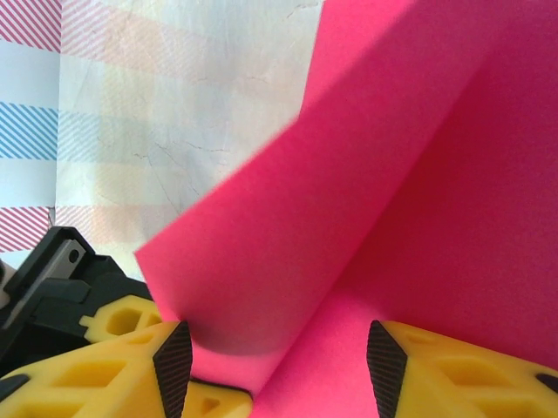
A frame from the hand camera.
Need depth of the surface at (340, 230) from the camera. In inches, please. That's 3.6 in.
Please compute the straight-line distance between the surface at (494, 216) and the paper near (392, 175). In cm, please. 2.5 cm or so.
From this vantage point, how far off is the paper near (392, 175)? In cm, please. Looks like 8.8 cm.
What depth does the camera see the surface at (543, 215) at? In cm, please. I'd estimate 6.9 cm.
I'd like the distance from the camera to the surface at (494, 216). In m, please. About 0.076 m.
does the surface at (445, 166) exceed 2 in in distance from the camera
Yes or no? Yes
